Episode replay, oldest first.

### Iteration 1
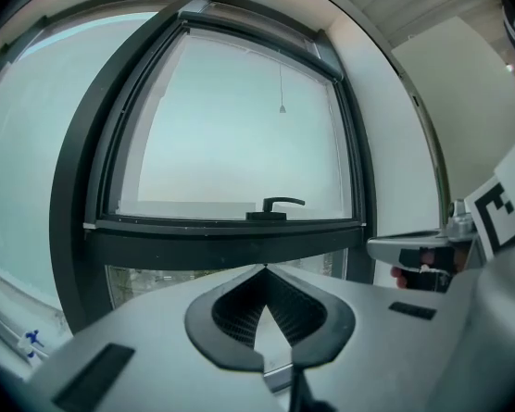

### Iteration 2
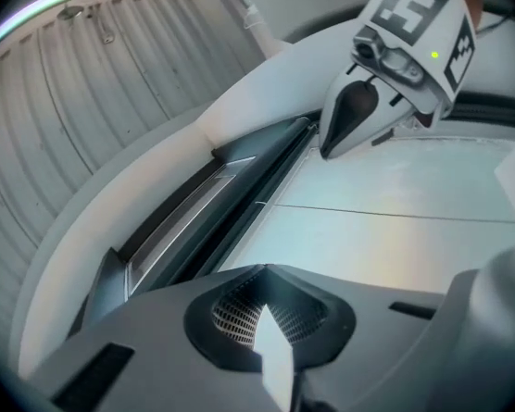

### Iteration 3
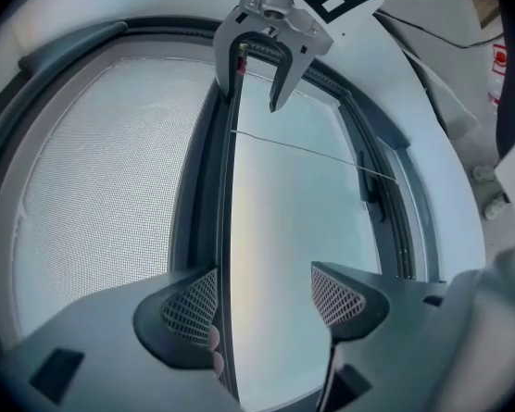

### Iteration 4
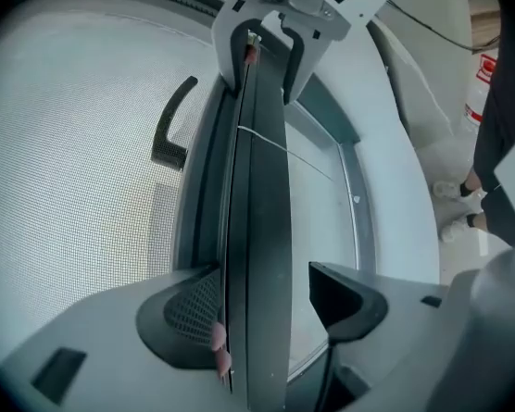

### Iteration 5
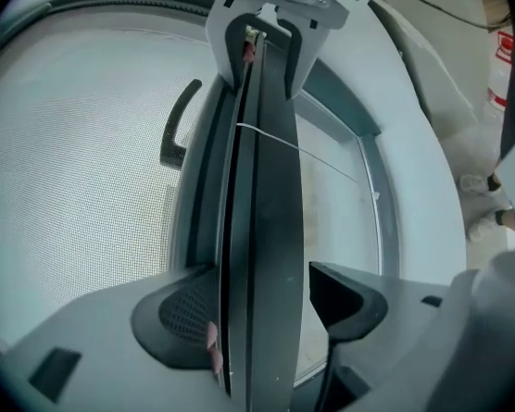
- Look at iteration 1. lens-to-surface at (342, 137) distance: 0.532 m
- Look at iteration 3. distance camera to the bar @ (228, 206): 0.107 m
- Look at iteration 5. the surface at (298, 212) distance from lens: 0.153 m
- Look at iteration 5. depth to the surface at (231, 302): 0.111 m
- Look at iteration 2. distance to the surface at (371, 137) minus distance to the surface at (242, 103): -0.469 m
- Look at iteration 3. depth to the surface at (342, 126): 0.374 m
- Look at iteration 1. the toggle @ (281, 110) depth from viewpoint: 0.458 m
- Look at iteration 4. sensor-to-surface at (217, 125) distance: 0.109 m
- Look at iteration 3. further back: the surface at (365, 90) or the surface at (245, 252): the surface at (365, 90)
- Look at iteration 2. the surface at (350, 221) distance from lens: 0.204 m
